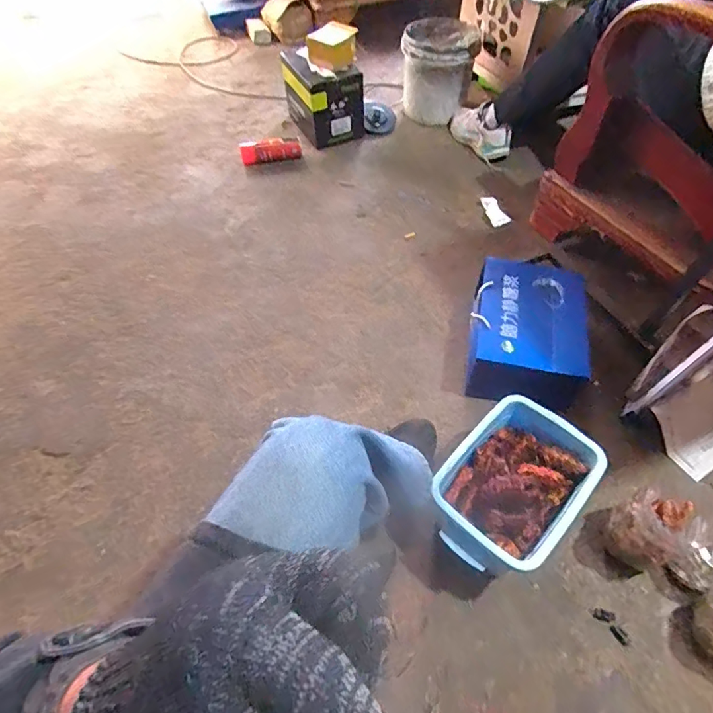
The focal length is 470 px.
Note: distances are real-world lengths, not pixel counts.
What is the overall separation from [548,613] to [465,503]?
23.1 centimetres

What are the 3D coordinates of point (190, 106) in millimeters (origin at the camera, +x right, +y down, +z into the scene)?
(-651, -979, 1844)

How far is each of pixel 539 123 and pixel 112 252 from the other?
1311mm

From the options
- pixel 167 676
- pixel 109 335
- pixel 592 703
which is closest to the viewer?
pixel 167 676

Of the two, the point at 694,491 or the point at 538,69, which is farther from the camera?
the point at 538,69

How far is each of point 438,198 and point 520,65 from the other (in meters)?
0.64

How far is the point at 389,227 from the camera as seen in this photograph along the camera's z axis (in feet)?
4.57

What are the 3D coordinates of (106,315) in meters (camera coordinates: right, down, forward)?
(-0.618, -0.102, 1.168)

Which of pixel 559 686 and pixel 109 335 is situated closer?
pixel 559 686

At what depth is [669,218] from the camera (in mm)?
1148

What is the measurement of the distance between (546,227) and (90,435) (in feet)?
4.01

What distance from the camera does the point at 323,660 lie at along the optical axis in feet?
0.47

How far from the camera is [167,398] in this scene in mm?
1039

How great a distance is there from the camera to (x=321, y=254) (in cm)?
129.1

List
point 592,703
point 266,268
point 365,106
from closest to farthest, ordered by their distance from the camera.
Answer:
point 592,703, point 266,268, point 365,106

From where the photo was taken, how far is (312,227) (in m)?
1.36

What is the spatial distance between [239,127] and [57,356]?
1.06 metres

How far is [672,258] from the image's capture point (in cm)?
115.4

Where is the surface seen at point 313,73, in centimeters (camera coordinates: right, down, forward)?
(-14.2, -93.9, 156.5)

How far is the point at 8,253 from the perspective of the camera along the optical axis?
4.142ft

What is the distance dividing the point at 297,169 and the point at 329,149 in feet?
0.46

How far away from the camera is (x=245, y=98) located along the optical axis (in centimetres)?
181.6

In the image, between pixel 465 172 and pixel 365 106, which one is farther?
pixel 365 106
